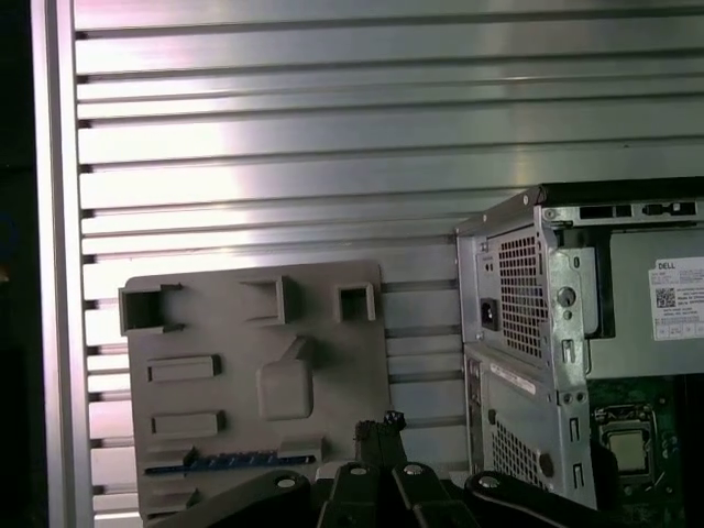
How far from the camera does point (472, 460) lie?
361mm

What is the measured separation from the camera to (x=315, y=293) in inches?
14.69

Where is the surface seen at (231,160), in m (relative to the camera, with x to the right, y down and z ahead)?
(-0.104, -0.096, 0.382)

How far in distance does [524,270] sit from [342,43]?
25.9 cm

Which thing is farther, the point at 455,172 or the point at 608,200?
the point at 455,172

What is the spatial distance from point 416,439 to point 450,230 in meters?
0.185

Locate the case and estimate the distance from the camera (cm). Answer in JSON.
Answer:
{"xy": [527, 329], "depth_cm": 27.1}

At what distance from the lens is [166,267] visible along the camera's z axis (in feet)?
1.240

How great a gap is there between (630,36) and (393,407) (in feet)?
1.304

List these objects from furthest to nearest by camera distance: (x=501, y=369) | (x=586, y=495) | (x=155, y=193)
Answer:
1. (x=155, y=193)
2. (x=501, y=369)
3. (x=586, y=495)

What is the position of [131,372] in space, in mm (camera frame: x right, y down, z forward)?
(-186, 87, 369)

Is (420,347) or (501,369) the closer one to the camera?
(501,369)

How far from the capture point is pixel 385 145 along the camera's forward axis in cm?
38.5

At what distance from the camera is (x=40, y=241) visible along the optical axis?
1.230 ft

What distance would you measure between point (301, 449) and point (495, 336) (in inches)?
6.99

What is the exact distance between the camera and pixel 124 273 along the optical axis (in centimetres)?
37.7

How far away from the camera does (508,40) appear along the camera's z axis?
390 mm

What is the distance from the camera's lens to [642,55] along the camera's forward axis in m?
0.393
